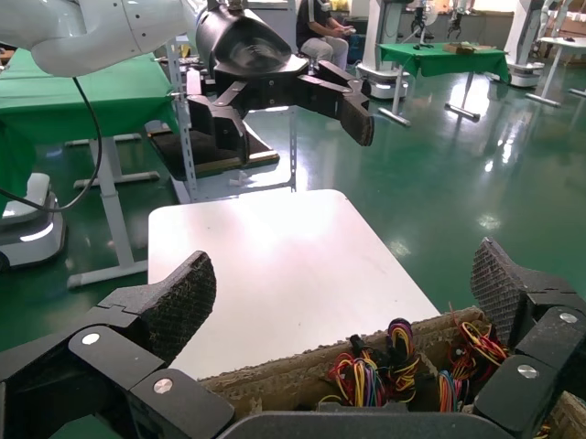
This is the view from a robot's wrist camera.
- more remote of point (85,395) and point (438,201): point (438,201)
- point (85,395) → the box at (279,376) length (meters): 0.322
- sensor-to-box at (279,376) distance (meters): 0.388
- camera proximity point (453,181) vs point (242,292): point (242,292)
- how much farther point (380,156) is than point (177,390) (meters): 2.926
- direct distance point (242,292)–point (380,156) (meters): 2.377
- line length point (438,201) to point (374,264) (meters): 1.703
